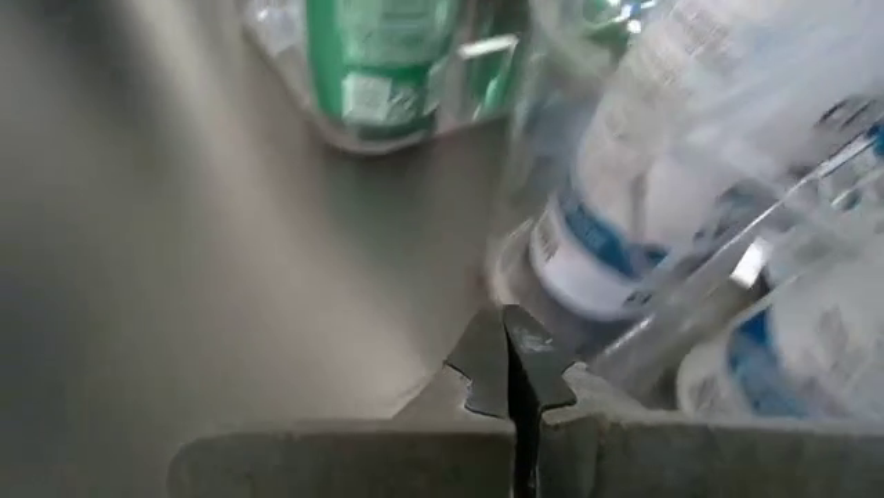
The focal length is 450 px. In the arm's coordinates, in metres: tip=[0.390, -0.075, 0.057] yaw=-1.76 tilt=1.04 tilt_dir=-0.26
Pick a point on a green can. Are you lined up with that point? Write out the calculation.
Green can: at (373, 56)
Where the gripper would land, going straight down: (455, 408)
Error right in the picture ≈ -0.040 m
Error up in the picture ≈ 0.115 m
Picture right, in the arm's axes = (cos(yaw), sin(yaw)) = (cos(-1.76), sin(-1.76)) = (-0.188, -0.982)
Picture up, in the arm's axes = (-sin(yaw), cos(yaw)) = (0.982, -0.188)
Move = error right × picture right + error up × picture up = -0.040 × (-0.188, -0.982) + 0.115 × (0.982, -0.188) = (0.120, 0.018) m
Goal = tip + move = (0.390, -0.075) + (0.120, 0.018) = (0.510, -0.057) m
Distance to move = √(0.120² + 0.018²) = 0.121 m
Lined up (within 0.02 m)? 0.121 ≥ 0.02, so no
